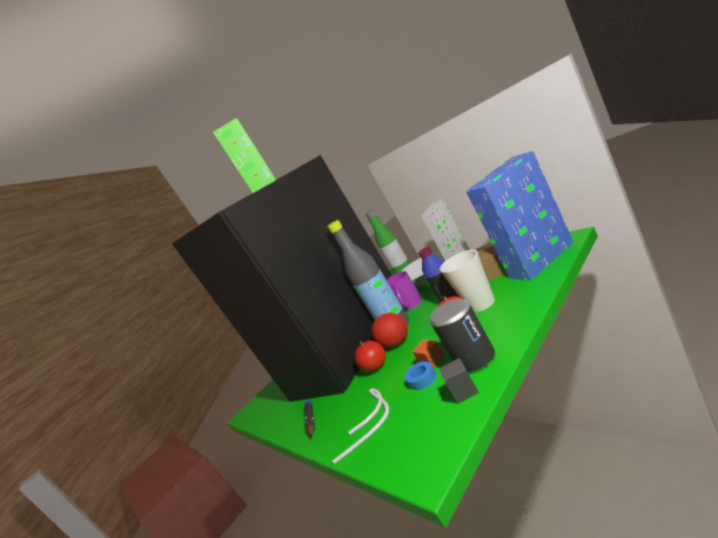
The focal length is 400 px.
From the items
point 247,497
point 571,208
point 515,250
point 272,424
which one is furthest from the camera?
point 247,497

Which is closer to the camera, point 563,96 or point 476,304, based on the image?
point 476,304

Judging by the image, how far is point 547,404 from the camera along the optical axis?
1.63 metres

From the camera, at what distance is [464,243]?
1141mm

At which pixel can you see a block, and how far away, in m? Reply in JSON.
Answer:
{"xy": [458, 381], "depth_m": 0.627}

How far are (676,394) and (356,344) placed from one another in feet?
3.46

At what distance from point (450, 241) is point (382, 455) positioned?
0.62m

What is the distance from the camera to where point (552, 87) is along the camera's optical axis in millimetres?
993

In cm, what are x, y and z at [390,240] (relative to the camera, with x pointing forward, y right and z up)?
(126.1, 9.9, 9.0)

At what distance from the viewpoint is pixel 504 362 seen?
0.67m

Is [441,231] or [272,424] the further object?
[441,231]

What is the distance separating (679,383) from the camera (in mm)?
1224

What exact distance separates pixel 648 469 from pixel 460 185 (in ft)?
3.67

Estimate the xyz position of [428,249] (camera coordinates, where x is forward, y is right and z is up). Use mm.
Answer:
(916, 157, 44)

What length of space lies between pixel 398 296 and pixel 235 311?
1.275ft

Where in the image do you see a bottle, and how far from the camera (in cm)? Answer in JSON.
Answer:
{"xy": [366, 276], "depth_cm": 92.7}

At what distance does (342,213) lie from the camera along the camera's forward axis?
1050 mm

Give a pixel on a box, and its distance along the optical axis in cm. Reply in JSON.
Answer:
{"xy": [245, 155], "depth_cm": 94.2}

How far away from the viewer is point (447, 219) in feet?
3.60

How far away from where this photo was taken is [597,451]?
57.85 inches

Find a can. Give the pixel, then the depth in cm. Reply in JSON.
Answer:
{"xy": [462, 335], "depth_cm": 65.9}
